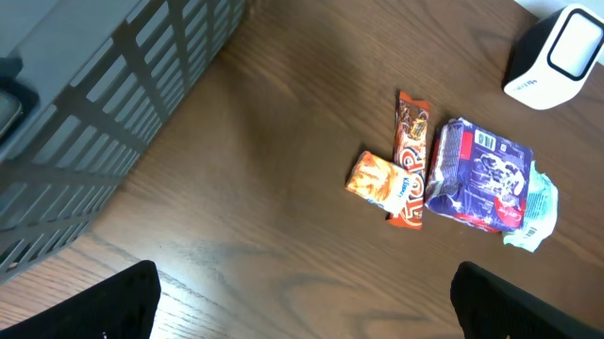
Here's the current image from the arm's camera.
To pick up the purple packet at 477,188, how wide is it across?
a. 24 cm
b. 7 cm
c. 13 cm
c
Measure the straight-line distance from the purple packet at 477,188 to the grey slatted basket at 76,151.
a. 23 cm
b. 40 cm
c. 13 cm
d. 7 cm
b
